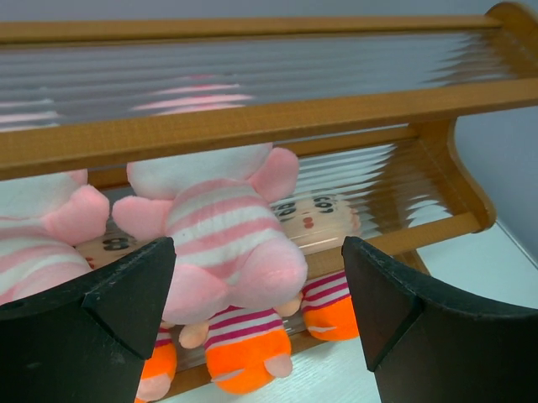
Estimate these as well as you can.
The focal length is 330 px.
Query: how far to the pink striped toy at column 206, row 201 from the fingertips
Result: 7.2 cm
